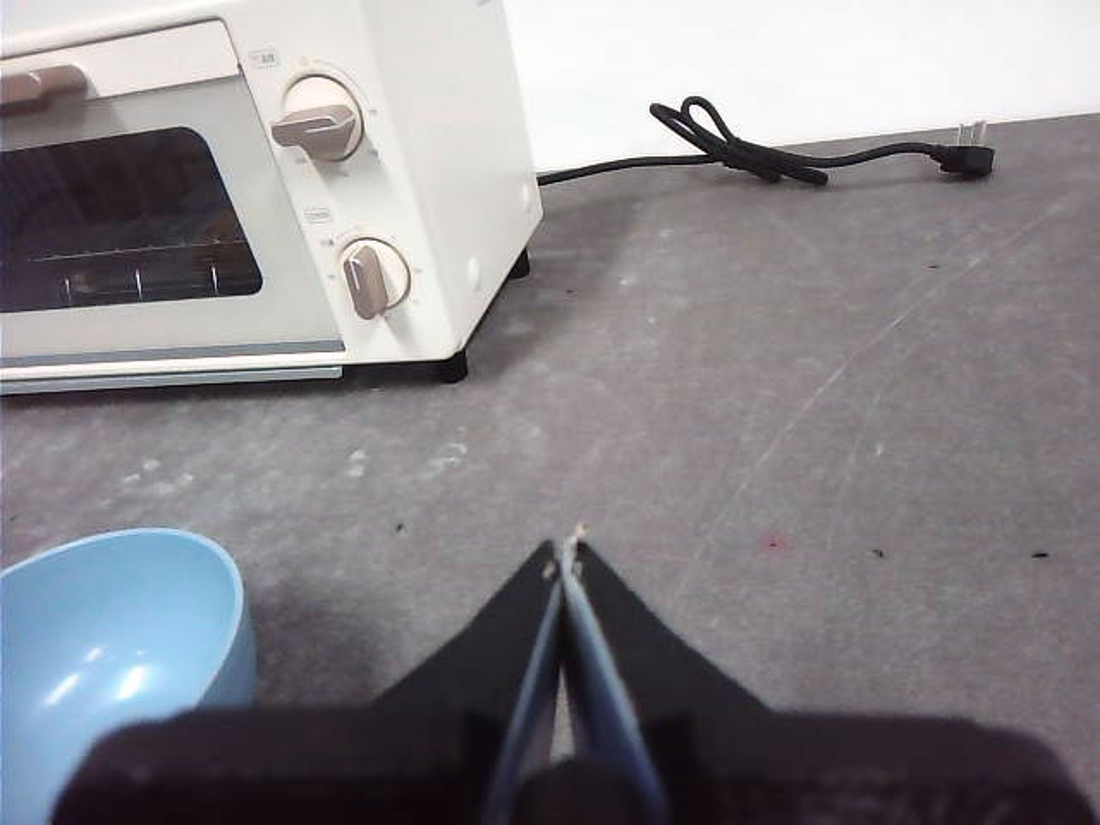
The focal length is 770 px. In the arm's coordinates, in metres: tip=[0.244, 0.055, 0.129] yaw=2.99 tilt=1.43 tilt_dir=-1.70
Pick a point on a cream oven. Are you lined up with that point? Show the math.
Cream oven: pixel (253, 189)
Spot straight below the gripper: below the image
Offset right in the image ≈ -0.149 m
Offset up in the image ≈ 0.276 m
Image right, in the arm's axes = (cos(yaw), sin(yaw)) = (cos(2.99), sin(2.99)) = (-0.989, 0.151)
Image up, in the arm's axes = (-sin(yaw), cos(yaw)) = (-0.151, -0.989)
Move = offset right × image right + offset up × image up = -0.149 × (-0.989, 0.151) + 0.276 × (-0.151, -0.989) = (0.106, -0.295) m
Target = tip + move = (0.244, 0.055) + (0.106, -0.295) = (0.350, -0.240) m
Length of the move = √(0.106² + (-0.295)²) = 0.313 m
Lined up (within 0.02 m)? 0.313 ≥ 0.02, so no
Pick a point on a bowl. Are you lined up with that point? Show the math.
Bowl: pixel (128, 628)
Spot straight below the gripper: below the image
Offset right in the image ≈ -0.173 m
Offset up in the image ≈ 0.104 m
Image right, in the arm's axes = (cos(yaw), sin(yaw)) = (cos(2.99), sin(2.99)) = (-0.989, 0.151)
Image up, in the arm's axes = (-sin(yaw), cos(yaw)) = (-0.151, -0.989)
Move = offset right × image right + offset up × image up = -0.173 × (-0.989, 0.151) + 0.104 × (-0.151, -0.989) = (0.155, -0.129) m
Target = tip + move = (0.244, 0.055) + (0.155, -0.129) = (0.399, -0.074) m
Length of the move = √(0.155² + (-0.129)²) = 0.202 m
Lined up (within 0.02 m)? 0.202 ≥ 0.02, so no
